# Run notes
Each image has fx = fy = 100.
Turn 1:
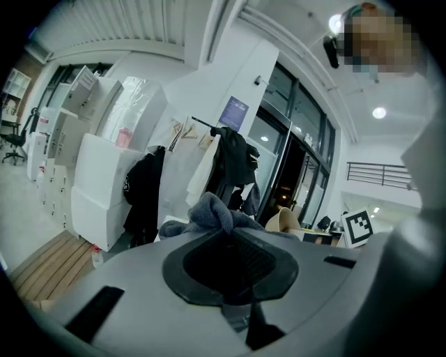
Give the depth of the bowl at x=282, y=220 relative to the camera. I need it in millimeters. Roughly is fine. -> Roughly 222 mm from the viewpoint.
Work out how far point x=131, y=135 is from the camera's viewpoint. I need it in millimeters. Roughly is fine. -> Roughly 680 mm from the viewpoint.
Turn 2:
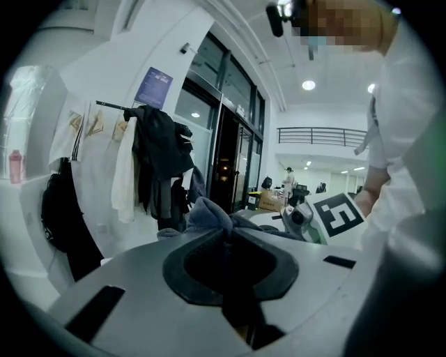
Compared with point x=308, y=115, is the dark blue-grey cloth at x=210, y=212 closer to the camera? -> yes
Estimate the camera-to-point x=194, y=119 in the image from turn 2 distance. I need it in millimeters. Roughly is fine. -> Close to 1668 mm.
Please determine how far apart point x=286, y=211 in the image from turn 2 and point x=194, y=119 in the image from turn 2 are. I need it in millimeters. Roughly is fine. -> The distance is about 1963 mm.
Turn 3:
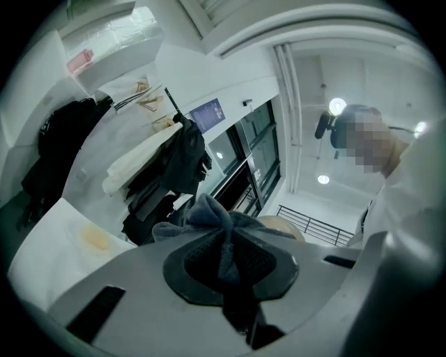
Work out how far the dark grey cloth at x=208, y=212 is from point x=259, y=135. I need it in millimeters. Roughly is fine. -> About 3147 mm, straight-line.
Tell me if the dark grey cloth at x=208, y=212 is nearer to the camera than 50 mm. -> no
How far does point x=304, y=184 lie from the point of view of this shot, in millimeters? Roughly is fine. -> I'd estimate 4524 mm.
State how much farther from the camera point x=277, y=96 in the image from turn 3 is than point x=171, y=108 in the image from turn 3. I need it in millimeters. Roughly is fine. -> Point x=277, y=96 in the image from turn 3 is 1681 mm farther back.
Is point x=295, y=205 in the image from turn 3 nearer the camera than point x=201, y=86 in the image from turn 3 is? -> no
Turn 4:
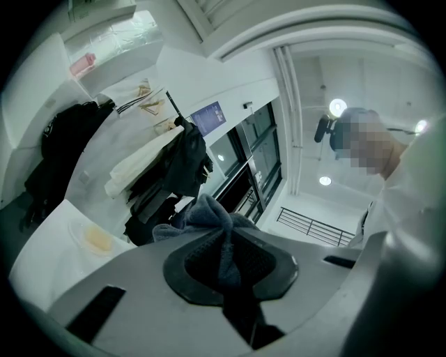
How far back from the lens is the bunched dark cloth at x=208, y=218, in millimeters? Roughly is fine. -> I'd estimate 104 mm.
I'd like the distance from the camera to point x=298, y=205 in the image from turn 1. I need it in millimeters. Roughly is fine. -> Approximately 2338 mm.
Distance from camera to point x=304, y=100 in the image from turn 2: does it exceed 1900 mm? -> yes
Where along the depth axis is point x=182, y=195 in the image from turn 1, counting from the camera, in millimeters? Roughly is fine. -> About 1216 mm from the camera.
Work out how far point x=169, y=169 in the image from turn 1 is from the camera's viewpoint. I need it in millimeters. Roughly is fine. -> 1132 mm, roughly.
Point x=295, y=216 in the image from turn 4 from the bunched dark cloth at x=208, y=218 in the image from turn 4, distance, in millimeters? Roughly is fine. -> roughly 5580 mm
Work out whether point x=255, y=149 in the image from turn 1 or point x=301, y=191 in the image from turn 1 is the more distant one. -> The more distant is point x=301, y=191 in the image from turn 1.
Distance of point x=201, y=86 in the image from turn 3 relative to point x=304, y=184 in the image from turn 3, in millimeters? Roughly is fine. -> About 5688 mm, straight-line.
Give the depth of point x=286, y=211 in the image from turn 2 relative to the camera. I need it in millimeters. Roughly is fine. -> The depth is 140 mm.
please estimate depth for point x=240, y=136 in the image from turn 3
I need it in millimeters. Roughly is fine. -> Roughly 2022 mm.
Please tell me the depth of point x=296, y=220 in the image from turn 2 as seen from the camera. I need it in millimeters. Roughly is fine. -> It's 118 mm away.
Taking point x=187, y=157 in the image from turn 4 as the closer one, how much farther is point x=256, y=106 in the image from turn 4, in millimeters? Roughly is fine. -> Around 1025 mm, I think.
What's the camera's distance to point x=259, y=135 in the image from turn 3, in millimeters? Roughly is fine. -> 2830 mm.
